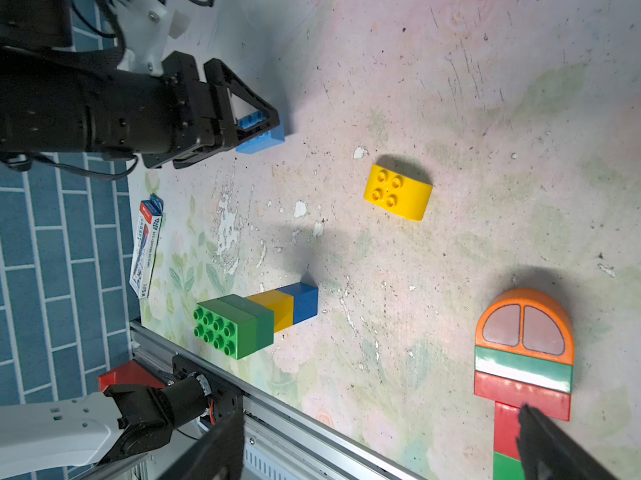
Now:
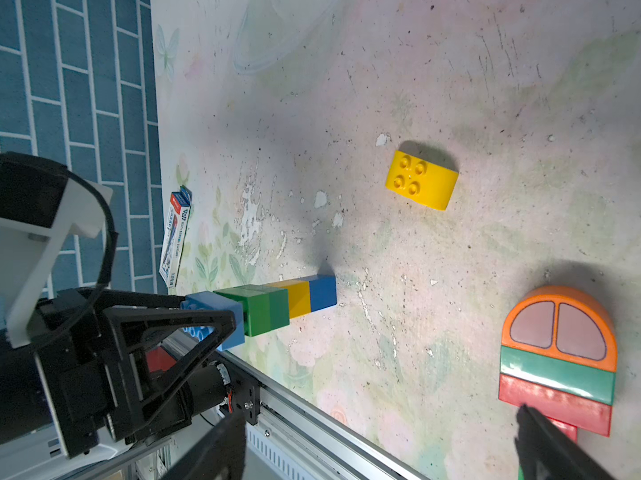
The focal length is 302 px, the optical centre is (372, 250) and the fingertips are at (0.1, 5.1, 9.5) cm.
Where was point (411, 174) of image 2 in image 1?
[388, 187]
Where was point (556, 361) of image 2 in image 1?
[523, 358]
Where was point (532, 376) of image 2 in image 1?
[502, 372]
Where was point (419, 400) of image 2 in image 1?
[401, 399]
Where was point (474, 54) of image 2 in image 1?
[443, 75]
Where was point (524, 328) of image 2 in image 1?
[495, 329]
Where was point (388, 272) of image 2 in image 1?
[368, 279]
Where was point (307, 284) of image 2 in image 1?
[291, 299]
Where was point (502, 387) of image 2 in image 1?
[477, 383]
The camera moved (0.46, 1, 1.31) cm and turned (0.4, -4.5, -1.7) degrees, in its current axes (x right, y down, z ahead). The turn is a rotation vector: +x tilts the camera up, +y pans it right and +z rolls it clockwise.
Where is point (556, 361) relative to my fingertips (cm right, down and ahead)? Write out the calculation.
In image 1: (523, 358)
Lens distortion: small
With the camera's turn undone = (523, 358) rotated by (-0.4, 4.5, 1.7) degrees = (551, 370)
Shift in y = 370 - 361 = 9 px, too small to triangulate
Estimated depth ≈ 18.6 cm
Right of the camera ≈ 11.3 cm
Down from the camera ≈ 6.4 cm
Offset = (right, down, depth) - fingertips = (11.3, 6.4, 18.6) - (0.1, 5.1, 9.5) = (11.2, 1.3, 9.1) cm
Would closing now pinch that exact spot? no
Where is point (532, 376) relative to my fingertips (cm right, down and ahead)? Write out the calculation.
In image 1: (502, 372)
Lens distortion: small
With the camera's turn undone = (502, 372) rotated by (-0.4, 4.5, 1.7) degrees = (528, 383)
Shift in y = 383 - 376 = 7 px, too small to triangulate
Estimated depth ≈ 19.5 cm
Right of the camera ≈ 10.3 cm
Down from the camera ≈ 7.6 cm
Offset = (right, down, depth) - fingertips = (10.3, 7.6, 19.5) - (0.1, 5.1, 9.5) = (10.2, 2.5, 10.0) cm
Would closing now pinch that exact spot? no
